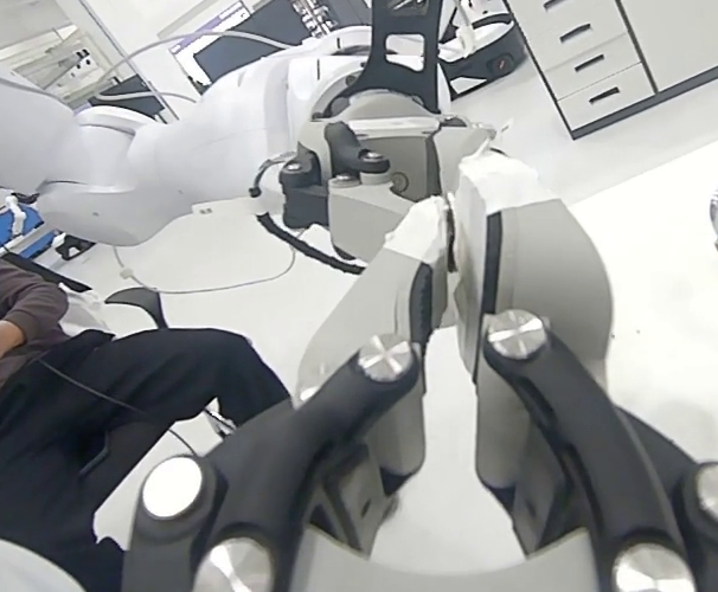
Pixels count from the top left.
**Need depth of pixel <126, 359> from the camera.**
Roughly 1353 mm from the viewpoint.

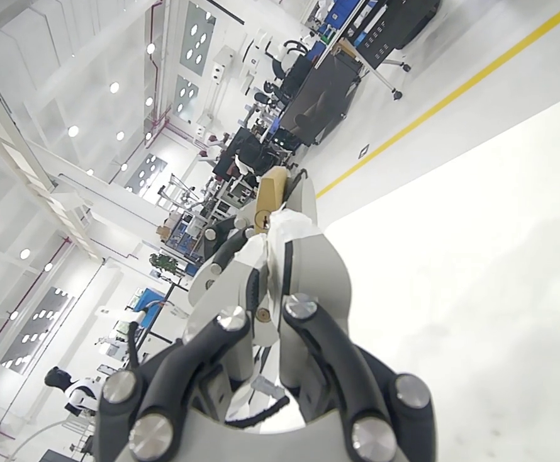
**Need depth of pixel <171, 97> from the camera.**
Roughly 5750 mm from the viewpoint.

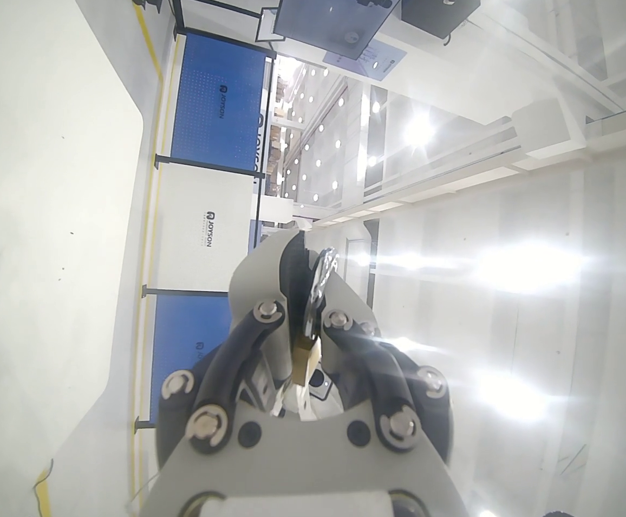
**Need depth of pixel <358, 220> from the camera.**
Roughly 6401 mm from the viewpoint.

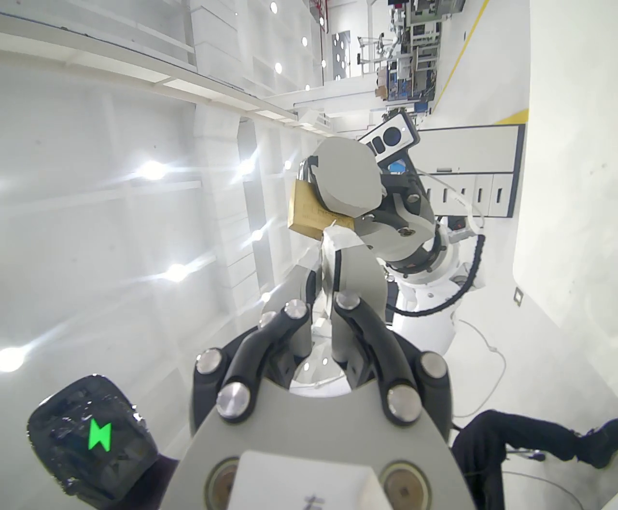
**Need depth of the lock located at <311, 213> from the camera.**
Roughly 138 mm from the viewpoint.

